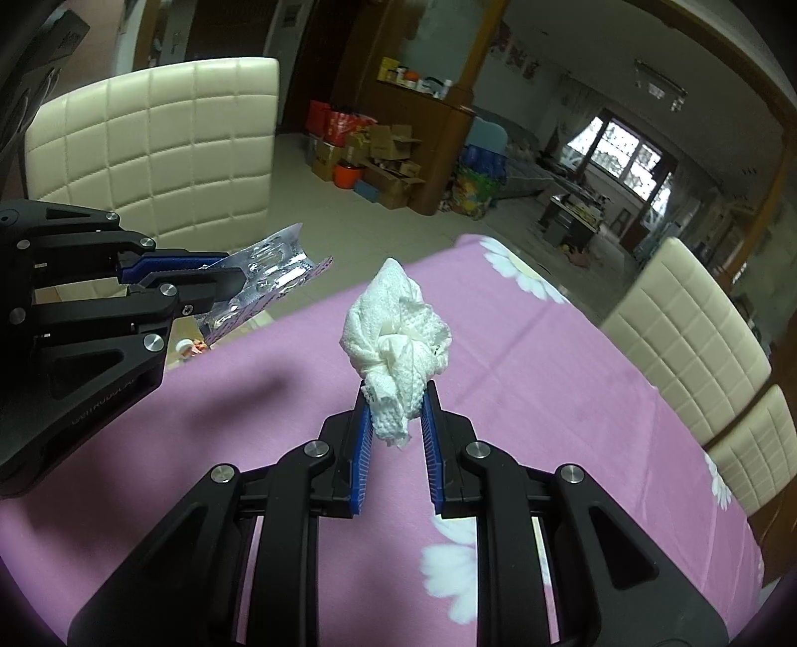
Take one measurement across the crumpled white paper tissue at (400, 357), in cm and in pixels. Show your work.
Physical size ≈ 3.9 cm
Edges: (343, 326), (434, 375)
Apparent size = √((434 - 343)² + (375 - 326)²) = 103 px
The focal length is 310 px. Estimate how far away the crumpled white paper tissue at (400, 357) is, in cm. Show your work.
Distance = focal length · physical size / apparent size = 310 · 3.9 / 103 = 11.7 cm
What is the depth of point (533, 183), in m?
3.362
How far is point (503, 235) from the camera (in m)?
2.435
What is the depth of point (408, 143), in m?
1.911
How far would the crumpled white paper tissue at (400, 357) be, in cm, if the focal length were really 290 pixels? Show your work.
Distance = focal length · physical size / apparent size = 290 · 3.9 / 103 = 11.0 cm
